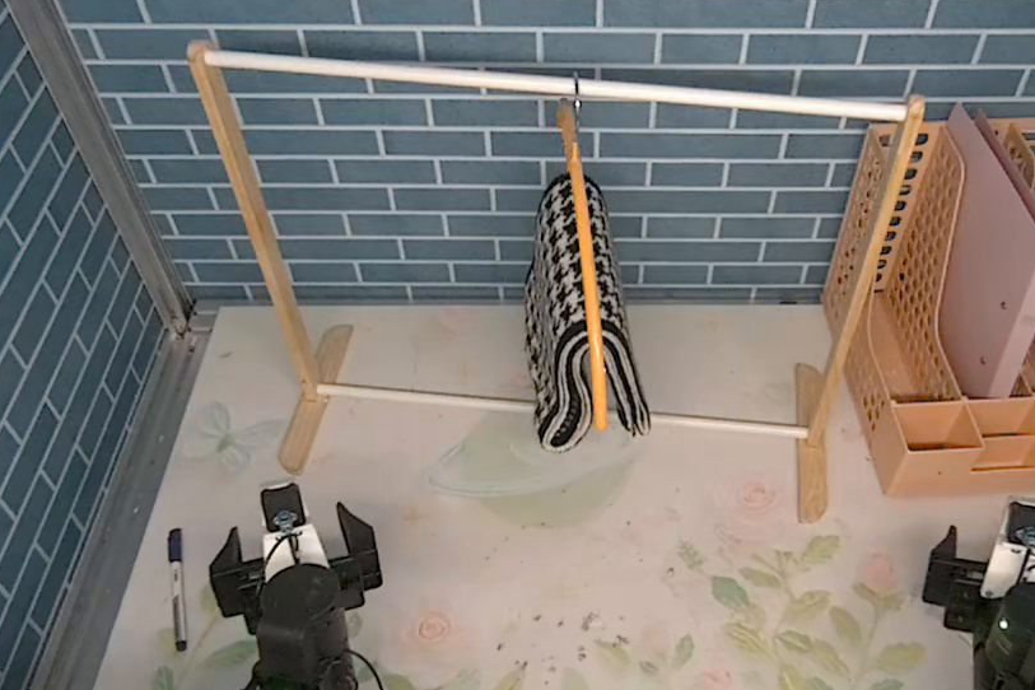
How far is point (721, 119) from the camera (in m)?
1.058
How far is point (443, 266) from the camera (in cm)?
123.0
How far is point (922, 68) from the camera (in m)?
1.007
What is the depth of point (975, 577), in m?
0.840
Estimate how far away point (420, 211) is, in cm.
115.9
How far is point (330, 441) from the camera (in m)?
1.097
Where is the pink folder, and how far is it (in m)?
(1007, 255), 0.890 m
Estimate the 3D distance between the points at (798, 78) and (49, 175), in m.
0.805
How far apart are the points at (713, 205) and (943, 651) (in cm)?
56.6
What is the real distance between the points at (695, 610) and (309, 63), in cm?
63.3
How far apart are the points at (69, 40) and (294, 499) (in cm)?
58.2
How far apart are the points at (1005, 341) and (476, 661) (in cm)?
62.8
